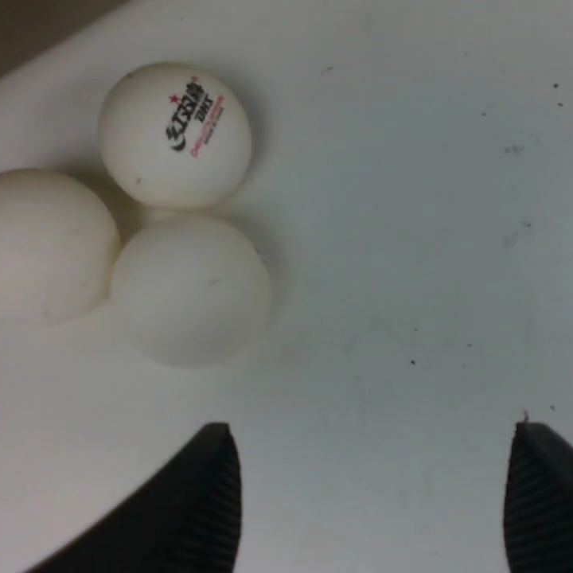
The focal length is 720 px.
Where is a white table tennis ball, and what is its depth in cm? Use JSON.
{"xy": [173, 126], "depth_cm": 18.3}
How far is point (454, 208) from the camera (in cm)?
23.2
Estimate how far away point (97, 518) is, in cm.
19.1
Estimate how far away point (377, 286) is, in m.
0.221
